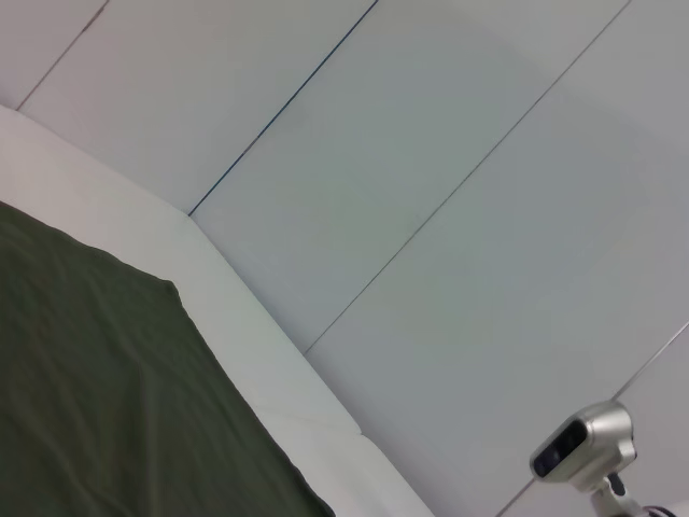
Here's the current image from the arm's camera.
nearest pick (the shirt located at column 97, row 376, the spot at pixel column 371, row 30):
The shirt located at column 97, row 376
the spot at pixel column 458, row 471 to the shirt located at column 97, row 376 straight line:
57 centimeters
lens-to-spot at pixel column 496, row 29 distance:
106 centimeters
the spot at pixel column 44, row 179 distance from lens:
79 centimeters
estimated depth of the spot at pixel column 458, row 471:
90 centimeters
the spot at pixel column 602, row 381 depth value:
86 centimeters
